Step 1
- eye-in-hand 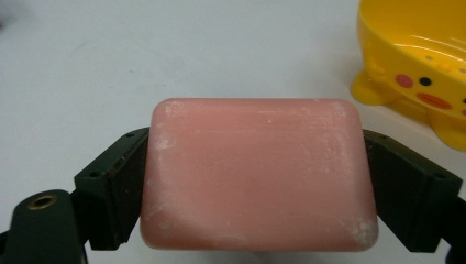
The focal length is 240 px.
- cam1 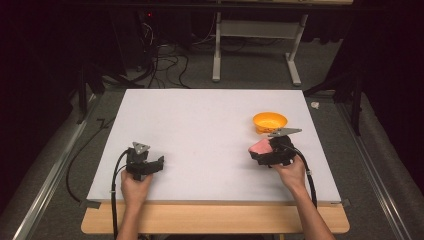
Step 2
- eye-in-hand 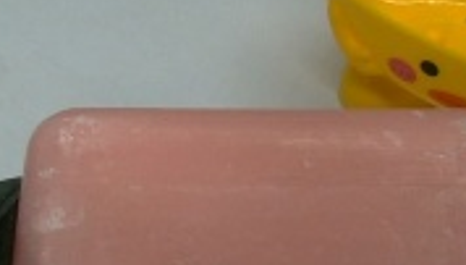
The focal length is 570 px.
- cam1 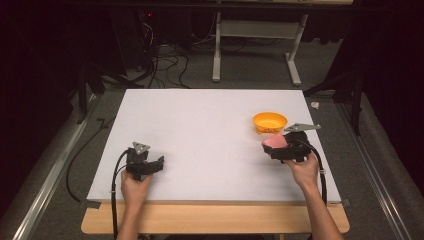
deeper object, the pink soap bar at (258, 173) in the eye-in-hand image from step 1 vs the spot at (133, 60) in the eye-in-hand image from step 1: the spot at (133, 60) in the eye-in-hand image from step 1
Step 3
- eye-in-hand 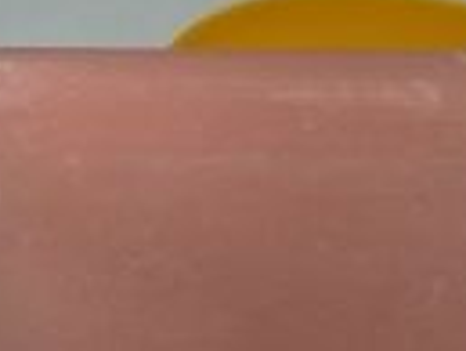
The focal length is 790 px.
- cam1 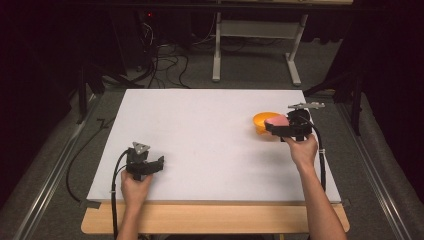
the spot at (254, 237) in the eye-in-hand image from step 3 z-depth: 8.0 cm
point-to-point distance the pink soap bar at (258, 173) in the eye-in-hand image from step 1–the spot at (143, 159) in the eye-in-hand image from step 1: 4.0 cm
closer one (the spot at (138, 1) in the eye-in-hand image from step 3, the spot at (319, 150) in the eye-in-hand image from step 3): the spot at (319, 150) in the eye-in-hand image from step 3
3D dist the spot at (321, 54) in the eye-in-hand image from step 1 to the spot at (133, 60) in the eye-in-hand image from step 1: 16.8 cm
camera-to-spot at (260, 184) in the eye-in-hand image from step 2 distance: 8.1 cm
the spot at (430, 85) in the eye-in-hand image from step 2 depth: 16.7 cm
